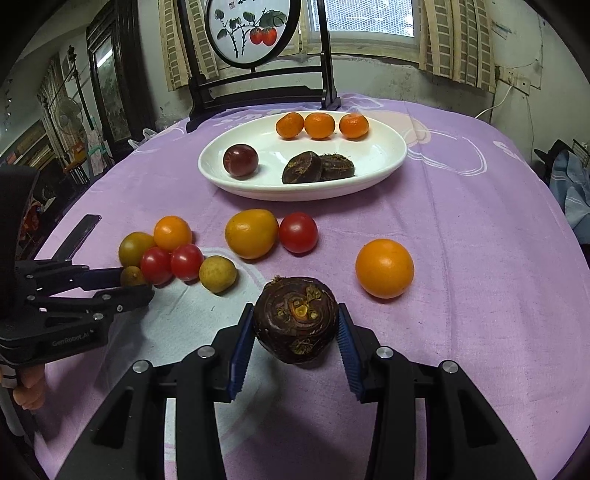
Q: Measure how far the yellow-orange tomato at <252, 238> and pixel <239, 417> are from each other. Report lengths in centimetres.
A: approx. 11.9 cm
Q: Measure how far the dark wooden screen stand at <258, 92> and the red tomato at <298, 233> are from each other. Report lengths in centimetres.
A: approx. 45.2 cm
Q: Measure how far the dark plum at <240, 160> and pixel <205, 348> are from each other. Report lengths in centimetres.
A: approx. 20.2 cm
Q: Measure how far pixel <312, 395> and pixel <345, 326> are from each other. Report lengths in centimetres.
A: approx. 5.0 cm
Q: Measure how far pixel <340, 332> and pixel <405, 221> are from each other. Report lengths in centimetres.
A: approx. 13.1 cm
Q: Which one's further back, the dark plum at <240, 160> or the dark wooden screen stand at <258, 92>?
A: the dark wooden screen stand
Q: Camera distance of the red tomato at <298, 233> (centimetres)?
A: approx. 16.4 cm
